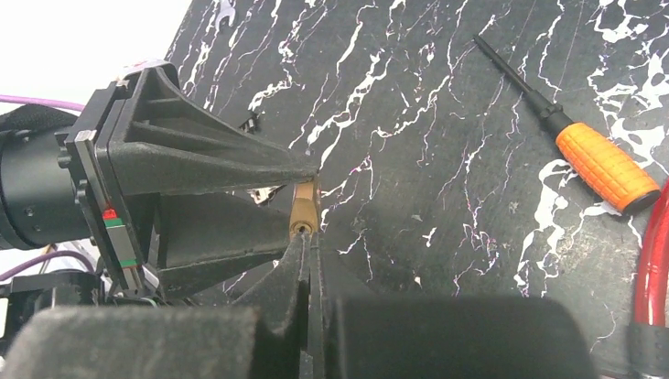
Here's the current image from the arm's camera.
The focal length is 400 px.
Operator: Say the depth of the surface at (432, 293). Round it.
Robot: The camera is separated from the surface at (432, 293) by 30 cm.
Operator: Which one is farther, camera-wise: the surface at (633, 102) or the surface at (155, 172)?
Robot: Of the surface at (633, 102) and the surface at (155, 172), the one sitting further away is the surface at (633, 102).
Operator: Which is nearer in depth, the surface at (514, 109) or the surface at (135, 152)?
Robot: Depth-wise, of the surface at (514, 109) and the surface at (135, 152), the nearer is the surface at (135, 152).
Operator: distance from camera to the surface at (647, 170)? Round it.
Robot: Looking through the camera, the surface at (647, 170) is about 25 cm away.
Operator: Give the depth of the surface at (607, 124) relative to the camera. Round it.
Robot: The depth of the surface at (607, 124) is 27 cm.
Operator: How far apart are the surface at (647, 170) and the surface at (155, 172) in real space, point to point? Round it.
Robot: The straight-line distance between the surface at (647, 170) and the surface at (155, 172) is 28 cm.
